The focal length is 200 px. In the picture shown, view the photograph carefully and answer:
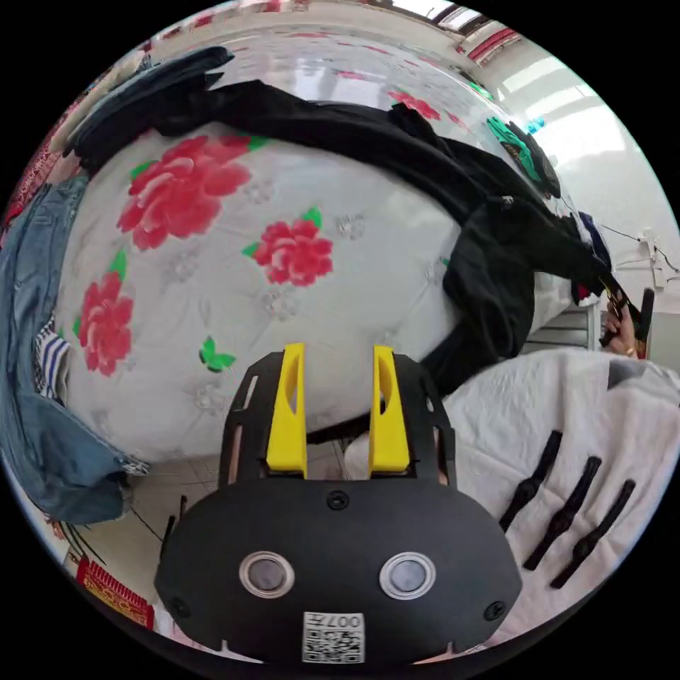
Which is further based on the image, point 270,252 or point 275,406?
point 270,252

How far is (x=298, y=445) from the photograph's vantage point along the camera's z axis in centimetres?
6.6

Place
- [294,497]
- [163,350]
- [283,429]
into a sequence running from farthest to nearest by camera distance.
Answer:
1. [163,350]
2. [283,429]
3. [294,497]

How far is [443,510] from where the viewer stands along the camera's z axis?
0.136ft

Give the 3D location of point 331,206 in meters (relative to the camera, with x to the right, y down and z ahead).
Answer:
(-0.016, -0.198, 0.244)

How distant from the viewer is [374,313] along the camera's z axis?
25.8cm

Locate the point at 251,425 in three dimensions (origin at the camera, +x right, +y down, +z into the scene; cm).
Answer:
(-3.6, 3.2, 7.1)

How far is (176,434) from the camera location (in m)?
0.207

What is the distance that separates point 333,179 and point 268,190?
0.099 metres

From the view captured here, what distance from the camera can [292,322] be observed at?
0.773 feet

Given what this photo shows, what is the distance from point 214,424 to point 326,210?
1.076 feet

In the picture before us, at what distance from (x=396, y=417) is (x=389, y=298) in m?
0.215

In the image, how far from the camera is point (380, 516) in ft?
0.137

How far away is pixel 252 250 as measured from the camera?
0.224 metres

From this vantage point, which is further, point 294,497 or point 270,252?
point 270,252

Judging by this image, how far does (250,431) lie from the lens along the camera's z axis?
0.069 metres

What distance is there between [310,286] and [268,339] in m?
0.083

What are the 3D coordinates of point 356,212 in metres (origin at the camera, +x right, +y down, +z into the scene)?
(0.020, -0.194, 0.252)

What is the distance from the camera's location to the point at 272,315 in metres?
0.230

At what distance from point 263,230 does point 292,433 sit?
0.257m

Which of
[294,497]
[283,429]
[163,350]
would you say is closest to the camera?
[294,497]

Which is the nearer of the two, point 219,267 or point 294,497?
point 294,497

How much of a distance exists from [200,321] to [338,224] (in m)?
0.221
